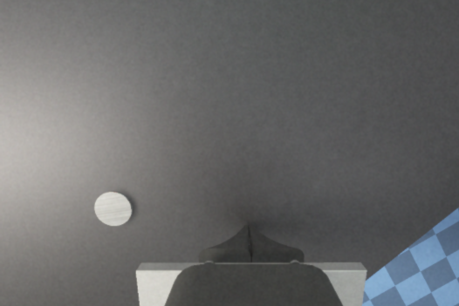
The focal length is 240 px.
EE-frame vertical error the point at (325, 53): Up by 103 millimeters
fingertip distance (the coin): 80 millimeters
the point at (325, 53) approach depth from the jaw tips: 7 millimeters
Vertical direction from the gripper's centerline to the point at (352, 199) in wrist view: Up
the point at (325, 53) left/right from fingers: Right by 42 millimeters
